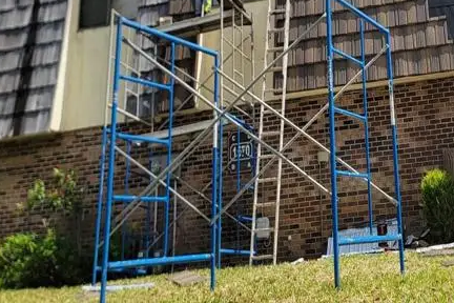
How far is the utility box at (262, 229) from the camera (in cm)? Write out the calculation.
Edge pixels: (263, 216), (263, 240)
Actual size ≈ 32.9 cm
Apparent size = 240 - 216 = 24 px
Focal length ≈ 670 px
Distance from the camera = focal length · actual size / apparent size = 670 · 32.9 / 24 = 918.5 cm
